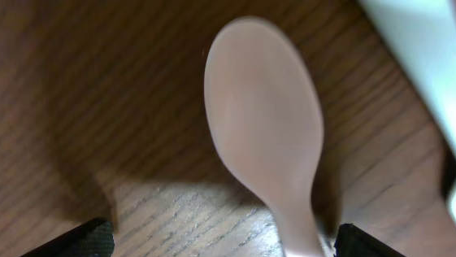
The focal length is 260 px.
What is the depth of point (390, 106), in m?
0.084
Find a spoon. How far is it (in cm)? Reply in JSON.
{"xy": [264, 122], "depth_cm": 8.5}
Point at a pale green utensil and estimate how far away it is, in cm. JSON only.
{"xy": [427, 73], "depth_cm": 7.9}
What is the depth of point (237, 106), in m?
0.083
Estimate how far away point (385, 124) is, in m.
0.085
